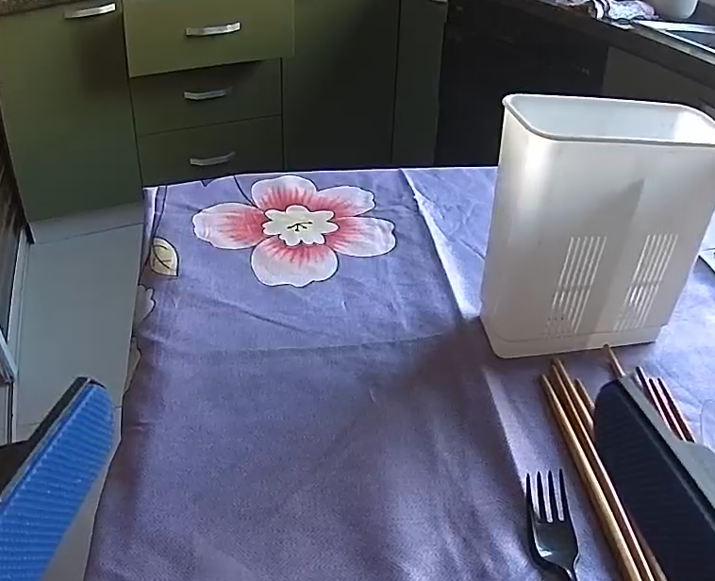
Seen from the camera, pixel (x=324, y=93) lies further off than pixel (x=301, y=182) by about 120.6 cm.
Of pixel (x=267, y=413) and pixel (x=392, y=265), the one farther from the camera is pixel (x=392, y=265).
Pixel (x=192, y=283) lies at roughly 41.7 cm from the camera.
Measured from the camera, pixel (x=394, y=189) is 54.1 cm away.
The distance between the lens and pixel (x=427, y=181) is 55.4 cm.
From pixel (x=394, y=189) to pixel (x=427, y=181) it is 3.7 cm.
